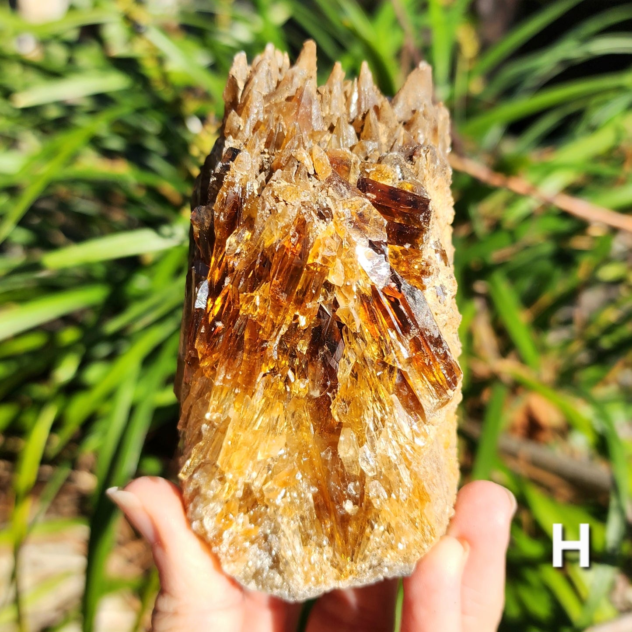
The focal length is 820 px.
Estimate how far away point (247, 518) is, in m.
0.196
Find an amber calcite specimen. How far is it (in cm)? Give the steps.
Pixel: (320, 330)
Edge pixels: (312, 45), (312, 595)
Apparent size = 595 - 45 = 550 px
True size ≈ 12.5 cm
Depth = focal length * true size / apparent size = 820 * 12.5 / 550 = 18.6 cm
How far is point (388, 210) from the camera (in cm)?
18.0
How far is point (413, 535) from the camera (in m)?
0.191
